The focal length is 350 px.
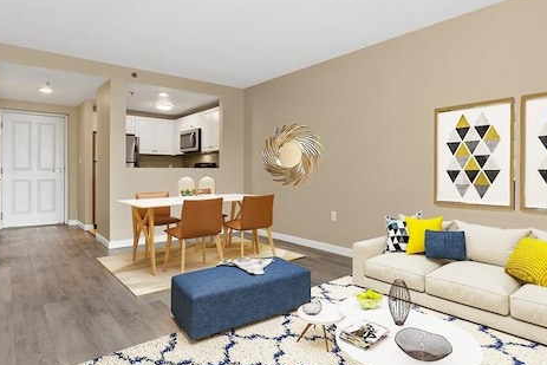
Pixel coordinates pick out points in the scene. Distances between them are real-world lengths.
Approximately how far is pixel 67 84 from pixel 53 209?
2999 millimetres

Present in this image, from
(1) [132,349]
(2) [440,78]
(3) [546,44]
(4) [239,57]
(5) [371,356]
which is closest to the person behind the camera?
(5) [371,356]

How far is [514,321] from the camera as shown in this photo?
7.62 ft

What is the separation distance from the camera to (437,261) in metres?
3.03

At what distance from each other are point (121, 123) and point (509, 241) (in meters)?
4.99

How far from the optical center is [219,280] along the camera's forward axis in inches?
101

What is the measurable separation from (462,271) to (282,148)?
136 inches

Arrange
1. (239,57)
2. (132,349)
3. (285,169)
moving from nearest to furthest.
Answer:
1. (132,349)
2. (239,57)
3. (285,169)

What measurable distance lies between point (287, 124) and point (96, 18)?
9.41 ft

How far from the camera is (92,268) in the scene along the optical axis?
164 inches

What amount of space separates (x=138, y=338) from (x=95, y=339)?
0.29 meters

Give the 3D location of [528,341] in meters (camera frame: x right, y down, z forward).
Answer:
(1.68, 1.05, 2.27)

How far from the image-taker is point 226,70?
5.33 meters

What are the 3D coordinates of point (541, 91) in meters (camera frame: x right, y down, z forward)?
(2.27, -0.77, 2.83)

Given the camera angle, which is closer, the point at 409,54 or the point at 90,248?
the point at 409,54

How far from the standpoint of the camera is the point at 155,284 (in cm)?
357

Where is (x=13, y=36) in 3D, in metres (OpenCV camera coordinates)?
(-2.91, -1.65, 4.07)

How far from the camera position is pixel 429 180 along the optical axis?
3.65 metres

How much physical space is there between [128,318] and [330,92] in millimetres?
3555

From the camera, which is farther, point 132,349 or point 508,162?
point 508,162

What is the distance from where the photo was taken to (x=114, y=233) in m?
5.23

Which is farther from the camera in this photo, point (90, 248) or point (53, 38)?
point (90, 248)

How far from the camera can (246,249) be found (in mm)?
4952
